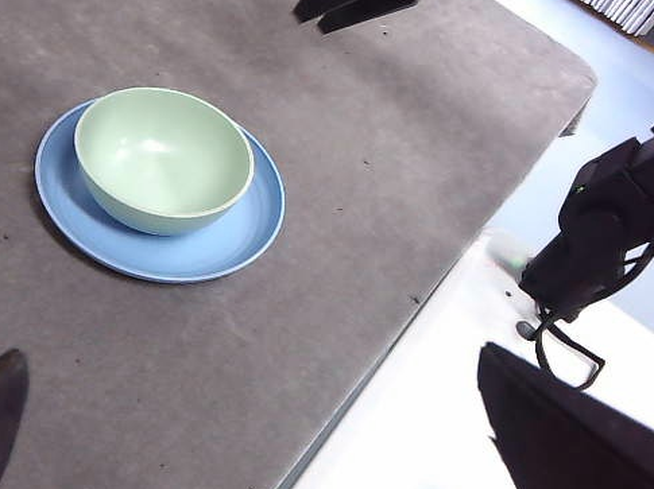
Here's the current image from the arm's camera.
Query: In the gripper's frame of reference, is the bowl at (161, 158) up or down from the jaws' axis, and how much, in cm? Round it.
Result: Down: 7 centimeters.
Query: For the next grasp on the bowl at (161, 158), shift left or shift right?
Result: Left.
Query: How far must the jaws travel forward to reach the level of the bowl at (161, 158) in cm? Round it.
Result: Approx. 40 centimeters.
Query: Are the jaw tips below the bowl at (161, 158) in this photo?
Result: Yes.
